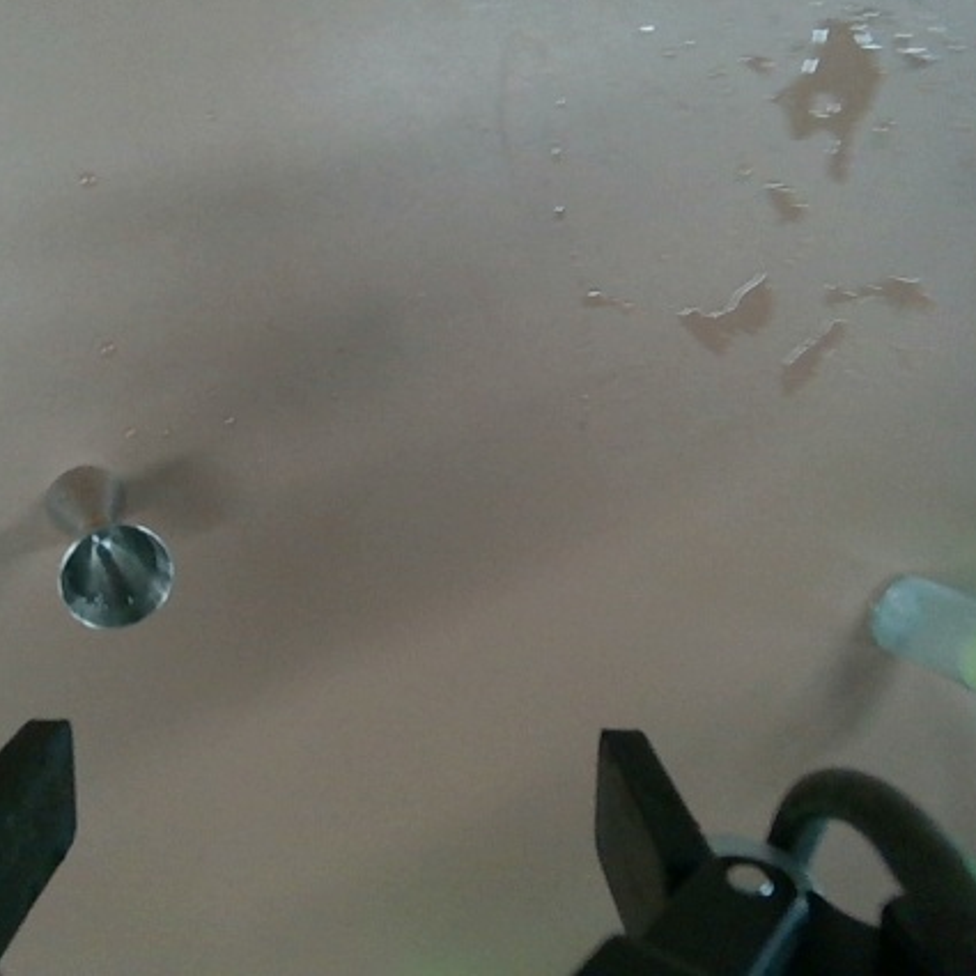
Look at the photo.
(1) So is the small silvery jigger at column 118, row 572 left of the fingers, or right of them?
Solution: Left for the small silvery jigger at column 118, row 572.
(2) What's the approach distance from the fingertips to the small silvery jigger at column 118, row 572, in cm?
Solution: Approx. 22.2 cm.
